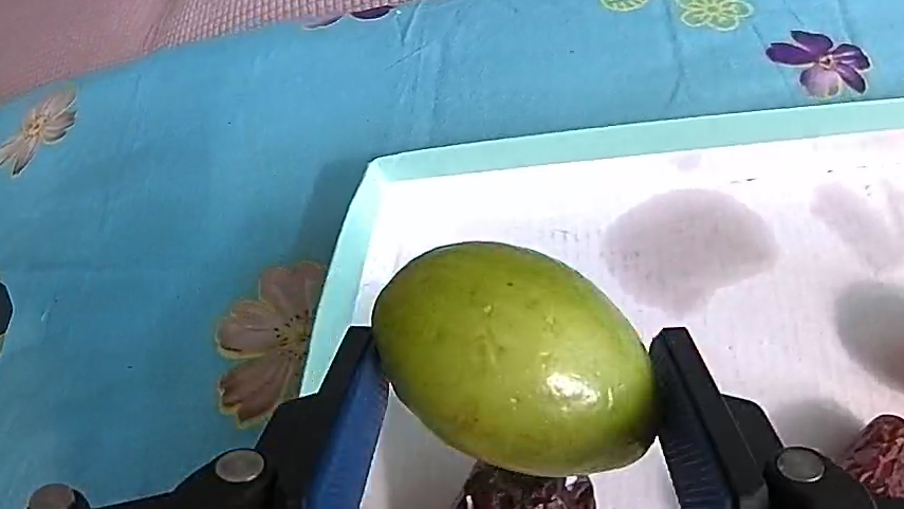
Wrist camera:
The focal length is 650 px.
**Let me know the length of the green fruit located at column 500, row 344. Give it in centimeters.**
It's 5.3 centimeters long.

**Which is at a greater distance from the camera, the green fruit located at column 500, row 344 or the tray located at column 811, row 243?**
The tray.

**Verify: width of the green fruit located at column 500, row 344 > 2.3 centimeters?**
Yes.

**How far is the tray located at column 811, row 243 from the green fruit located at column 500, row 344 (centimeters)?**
Straight line: 15.5 centimeters.

